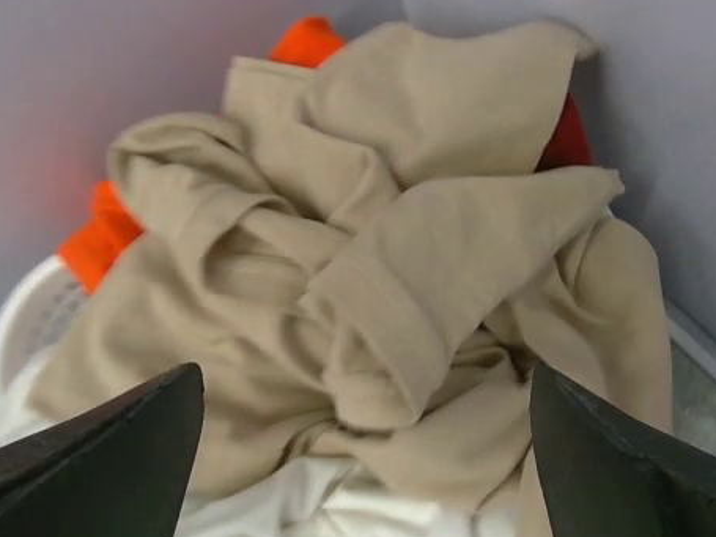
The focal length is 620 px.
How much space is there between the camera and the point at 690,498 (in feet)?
0.227

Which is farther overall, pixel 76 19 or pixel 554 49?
pixel 76 19

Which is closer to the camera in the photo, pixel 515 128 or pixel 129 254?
pixel 515 128

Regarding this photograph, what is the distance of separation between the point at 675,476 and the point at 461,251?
18.4cm

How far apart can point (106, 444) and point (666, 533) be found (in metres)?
0.083

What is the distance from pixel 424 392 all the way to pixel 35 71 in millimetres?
241

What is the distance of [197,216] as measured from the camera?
0.281m

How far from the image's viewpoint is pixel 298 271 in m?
0.289

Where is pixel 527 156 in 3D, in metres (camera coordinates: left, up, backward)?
(-0.078, 0.051, -0.285)

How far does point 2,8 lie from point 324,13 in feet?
0.618

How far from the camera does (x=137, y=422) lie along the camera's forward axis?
0.367 ft

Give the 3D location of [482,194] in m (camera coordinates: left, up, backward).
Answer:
(-0.053, 0.031, -0.265)

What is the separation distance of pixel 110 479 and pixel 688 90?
258 millimetres

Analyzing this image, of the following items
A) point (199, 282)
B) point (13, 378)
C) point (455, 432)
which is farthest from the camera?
point (13, 378)

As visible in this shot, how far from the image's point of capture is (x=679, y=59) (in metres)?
0.245

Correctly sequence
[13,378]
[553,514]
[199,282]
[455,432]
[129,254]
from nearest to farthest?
[553,514] < [455,432] < [199,282] < [129,254] < [13,378]

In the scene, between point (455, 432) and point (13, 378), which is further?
point (13, 378)

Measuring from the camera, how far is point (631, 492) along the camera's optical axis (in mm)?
83

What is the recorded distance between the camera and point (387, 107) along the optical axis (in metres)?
0.300

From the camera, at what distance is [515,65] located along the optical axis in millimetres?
281

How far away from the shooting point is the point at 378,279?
0.802 feet

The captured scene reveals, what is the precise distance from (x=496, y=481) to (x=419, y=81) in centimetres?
19.2

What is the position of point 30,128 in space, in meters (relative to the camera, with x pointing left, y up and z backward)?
(0.168, 0.072, -0.328)
